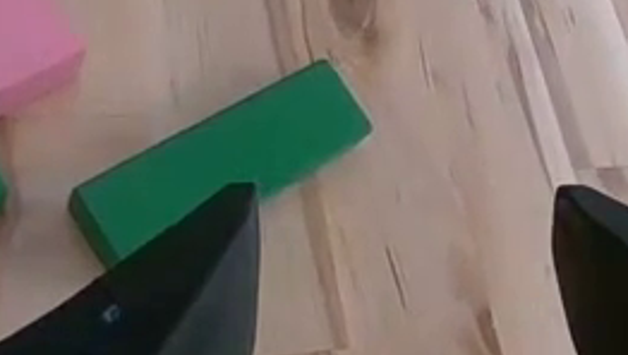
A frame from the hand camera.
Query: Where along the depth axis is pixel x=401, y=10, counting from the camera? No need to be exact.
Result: Approximately 24 centimeters.
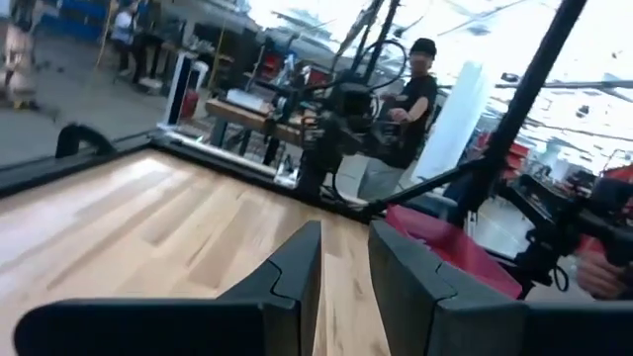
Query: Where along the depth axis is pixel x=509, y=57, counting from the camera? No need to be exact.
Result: Approximately 399 centimeters.
